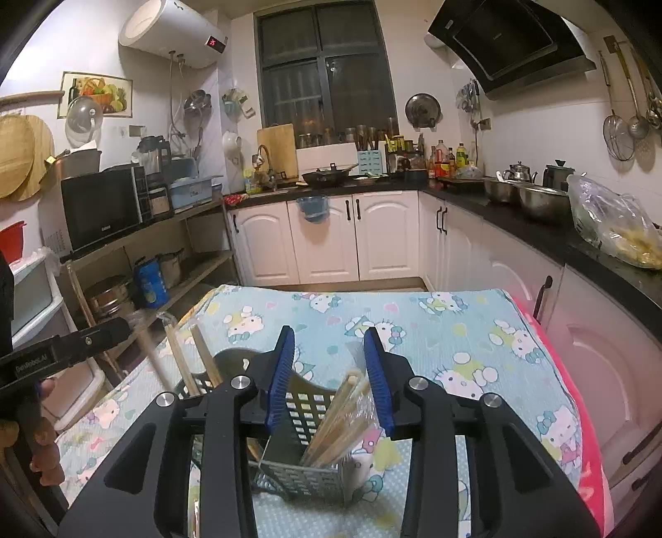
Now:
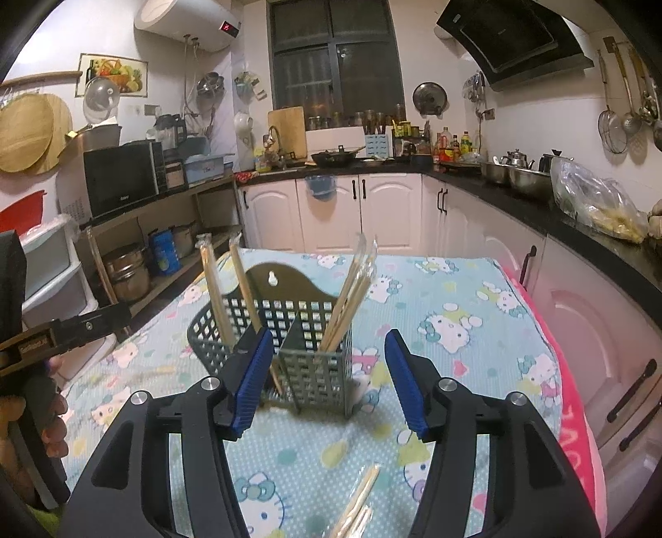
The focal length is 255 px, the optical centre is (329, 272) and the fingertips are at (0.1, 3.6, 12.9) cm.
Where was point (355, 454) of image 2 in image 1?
out of view
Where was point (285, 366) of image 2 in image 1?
[270, 471]
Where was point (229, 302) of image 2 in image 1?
[202, 383]
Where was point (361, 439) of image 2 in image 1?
[363, 528]
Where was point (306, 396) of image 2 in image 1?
[298, 488]
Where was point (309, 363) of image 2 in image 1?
[298, 473]
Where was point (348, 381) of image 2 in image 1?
[347, 462]
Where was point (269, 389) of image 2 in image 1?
[259, 475]
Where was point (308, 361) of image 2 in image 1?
[296, 472]
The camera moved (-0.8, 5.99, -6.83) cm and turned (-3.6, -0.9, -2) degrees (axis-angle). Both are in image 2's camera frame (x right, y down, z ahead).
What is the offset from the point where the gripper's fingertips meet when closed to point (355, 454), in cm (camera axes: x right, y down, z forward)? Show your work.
In image 1: out of view, so can't triangulate
Depth by eye ≈ 21.3 cm
Right of the camera ≈ 2.7 cm
Down from the camera ≈ 18.9 cm
From the fingertips = (right, down, depth) − fingertips = (2.7, 18.9, 21.3) − (0.1, 3.6, 12.9) = (2.6, 15.3, 8.4) cm
Between the fingers? no
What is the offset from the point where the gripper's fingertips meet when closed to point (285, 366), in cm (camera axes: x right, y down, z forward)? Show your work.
In image 1: (270, 471)
Lens distortion: too large to triangulate
Depth by eye ≈ 23.7 cm
Right of the camera ≈ -4.3 cm
Down from the camera ≈ 9.3 cm
From the fingertips = (right, down, depth) − fingertips = (-4.3, 9.3, 23.7) − (0.1, 3.6, 12.9) = (-4.4, 5.7, 10.8) cm
Between the fingers? no
